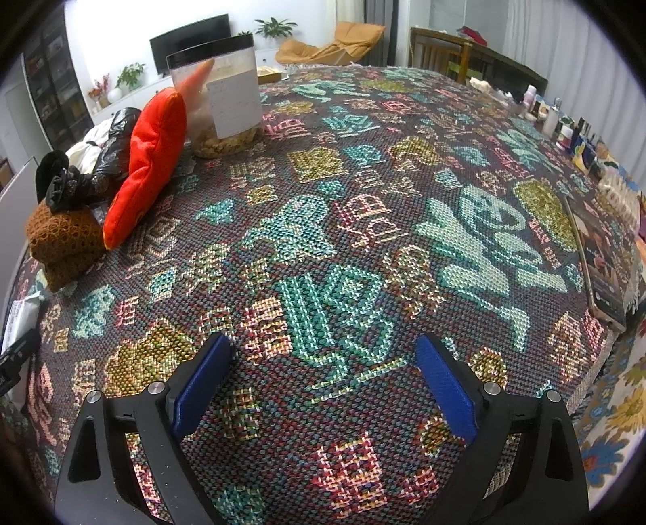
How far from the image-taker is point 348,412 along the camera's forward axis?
0.324ft

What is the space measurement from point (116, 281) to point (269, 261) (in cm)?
12.6

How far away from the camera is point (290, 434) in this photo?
0.307ft

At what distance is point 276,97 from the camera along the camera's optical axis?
1.074ft

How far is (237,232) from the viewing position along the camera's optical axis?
164 millimetres

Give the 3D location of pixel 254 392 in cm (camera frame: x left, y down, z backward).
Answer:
(3.1, 5.9, -10.5)

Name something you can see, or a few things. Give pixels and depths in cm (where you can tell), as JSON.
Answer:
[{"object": "cushion", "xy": [149, 161], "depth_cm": 15.1}, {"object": "book", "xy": [601, 262]}]

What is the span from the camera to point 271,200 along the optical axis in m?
0.179

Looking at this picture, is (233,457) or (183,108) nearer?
(233,457)

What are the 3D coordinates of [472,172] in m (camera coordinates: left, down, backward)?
(-0.153, -0.095, -0.202)

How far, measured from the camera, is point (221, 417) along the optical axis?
9.7 centimetres

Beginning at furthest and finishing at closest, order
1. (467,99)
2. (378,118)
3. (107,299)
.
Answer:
(467,99) → (378,118) → (107,299)

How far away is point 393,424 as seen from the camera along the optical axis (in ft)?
0.310

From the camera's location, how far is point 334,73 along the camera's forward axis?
16.98 inches

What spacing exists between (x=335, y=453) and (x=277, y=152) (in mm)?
239

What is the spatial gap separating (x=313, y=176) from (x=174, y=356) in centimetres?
16.4

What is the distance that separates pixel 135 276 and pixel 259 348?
4.43 inches

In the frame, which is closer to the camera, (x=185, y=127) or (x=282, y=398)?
(x=282, y=398)
